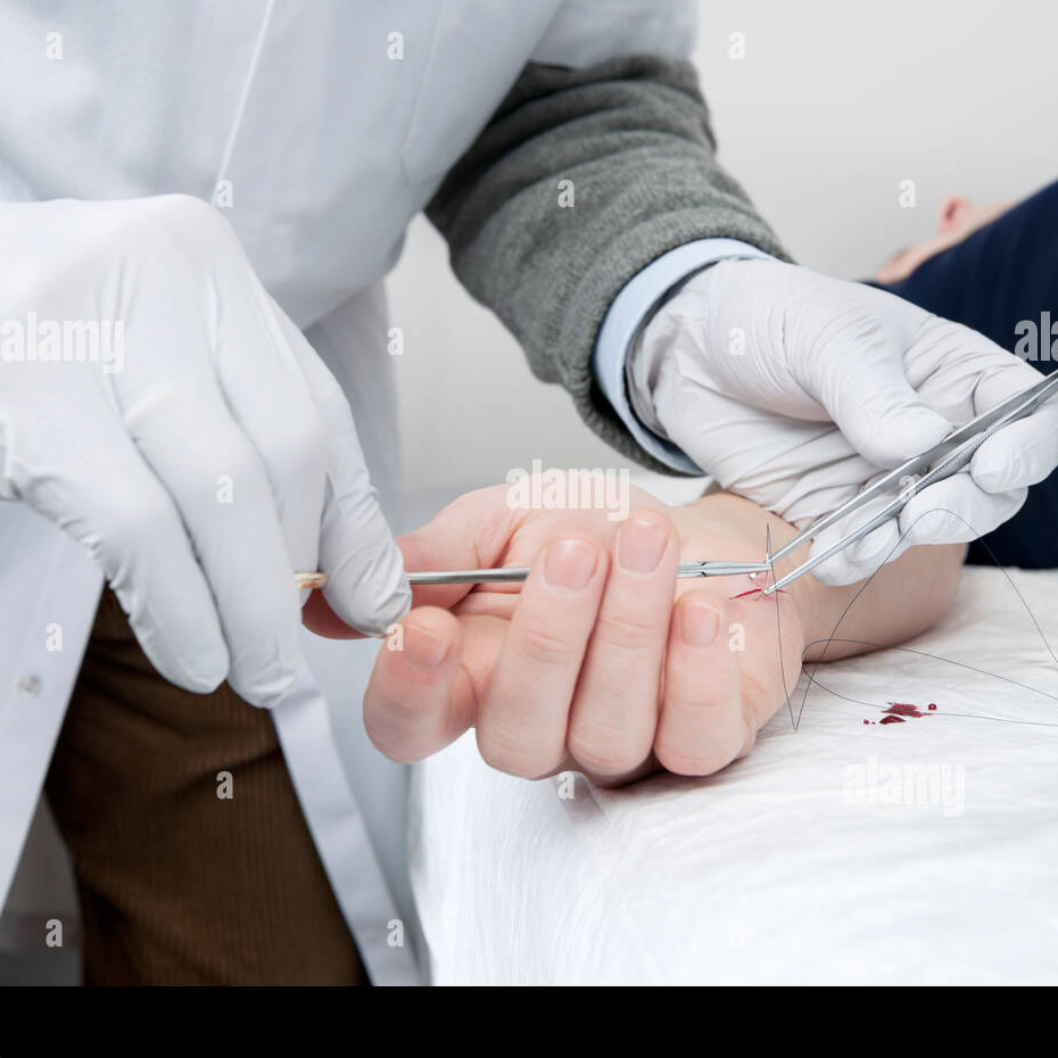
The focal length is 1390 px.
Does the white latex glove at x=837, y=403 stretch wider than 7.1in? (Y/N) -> N
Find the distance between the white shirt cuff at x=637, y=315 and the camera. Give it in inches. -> Maybe 20.8in.
